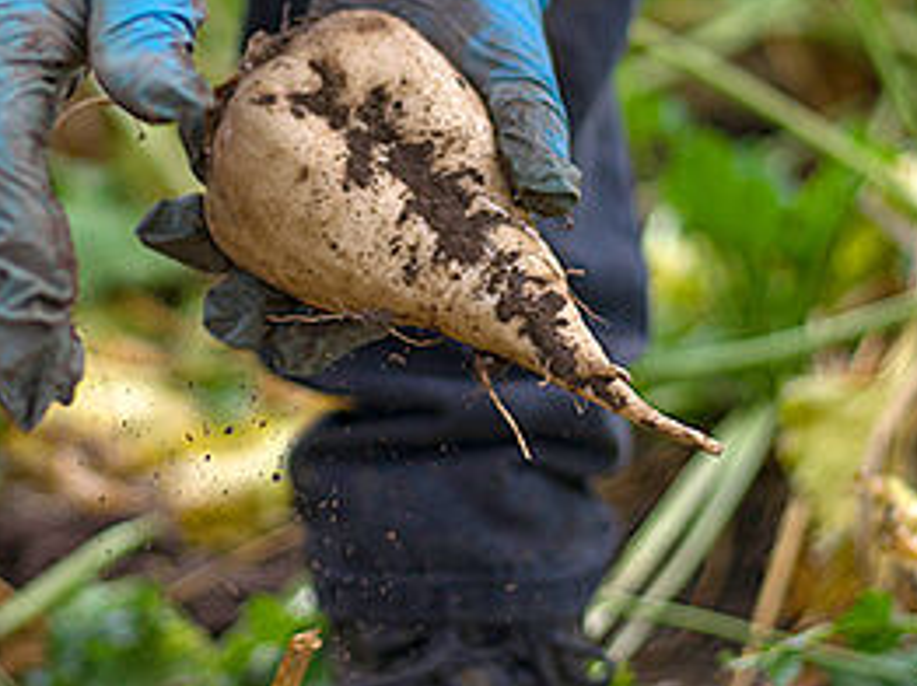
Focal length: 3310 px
What depth would a depth sensor at the camera report for the surface at [246, 148] in centimeters?
114.7 cm.

What is the Euclidean distance between the blue rubber glove at [22, 64] and the dirt-covered beet at [397, 204] in centimeters?
19.0 cm.

the depth at the dirt-covered beet at [397, 204] in centimeters?
113.6 cm.

Along the viewing direction, how far away is the blue rubber glove at [22, 64] in centimeters?
100.0 cm.

depth of the surface at [463, 446] relative to the beet root tail at [642, 411], how much more
Give it in centimeters.
23.3 cm.

Say the depth of the surface at [502, 316]. Give it in centimeters.
111.7 cm.

